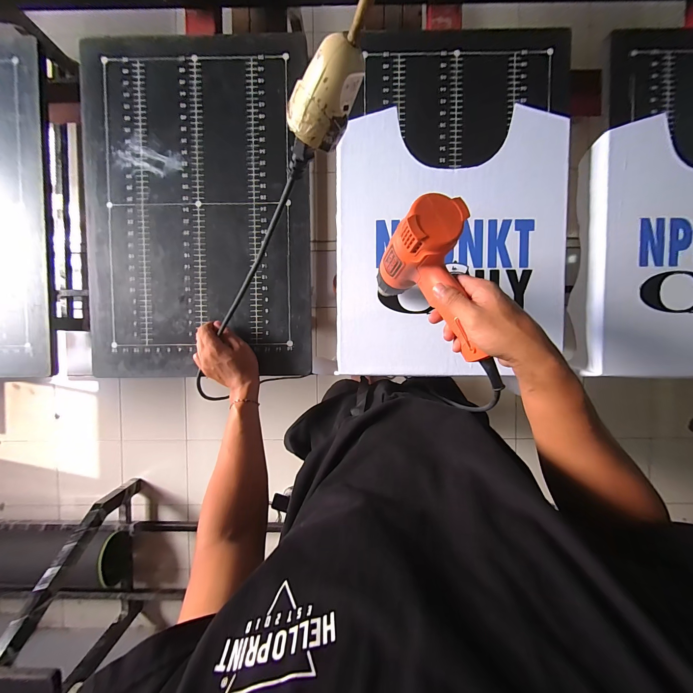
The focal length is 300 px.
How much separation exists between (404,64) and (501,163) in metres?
0.24

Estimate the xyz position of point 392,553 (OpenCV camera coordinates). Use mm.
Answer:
(32, 146, 215)

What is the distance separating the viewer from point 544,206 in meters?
0.53

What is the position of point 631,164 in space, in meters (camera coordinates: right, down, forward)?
(0.500, -0.319, 0.534)

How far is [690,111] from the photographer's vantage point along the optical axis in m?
0.54

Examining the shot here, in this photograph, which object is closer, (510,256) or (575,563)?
(575,563)

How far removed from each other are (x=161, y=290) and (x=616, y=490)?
2.276 feet

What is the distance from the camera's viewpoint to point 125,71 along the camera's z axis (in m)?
0.54

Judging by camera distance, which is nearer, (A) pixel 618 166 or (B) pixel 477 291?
(B) pixel 477 291

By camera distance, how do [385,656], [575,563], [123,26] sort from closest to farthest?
[385,656], [575,563], [123,26]

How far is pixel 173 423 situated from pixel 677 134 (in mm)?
2177

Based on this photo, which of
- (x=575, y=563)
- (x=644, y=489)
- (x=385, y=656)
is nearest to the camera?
(x=385, y=656)

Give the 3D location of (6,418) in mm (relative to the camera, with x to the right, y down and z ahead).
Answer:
(-1780, 376, 1589)

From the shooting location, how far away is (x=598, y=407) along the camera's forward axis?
5.483 ft

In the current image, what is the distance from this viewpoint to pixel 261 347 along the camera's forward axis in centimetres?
54.9

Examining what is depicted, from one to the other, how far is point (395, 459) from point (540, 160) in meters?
0.56

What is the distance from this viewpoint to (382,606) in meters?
0.18

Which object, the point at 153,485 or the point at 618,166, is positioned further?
the point at 153,485

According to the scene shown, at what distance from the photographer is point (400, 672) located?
153 millimetres

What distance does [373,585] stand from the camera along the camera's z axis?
0.638 feet

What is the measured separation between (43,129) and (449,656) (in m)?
0.92

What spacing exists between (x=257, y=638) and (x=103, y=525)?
169.7 centimetres

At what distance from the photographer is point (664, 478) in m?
1.60
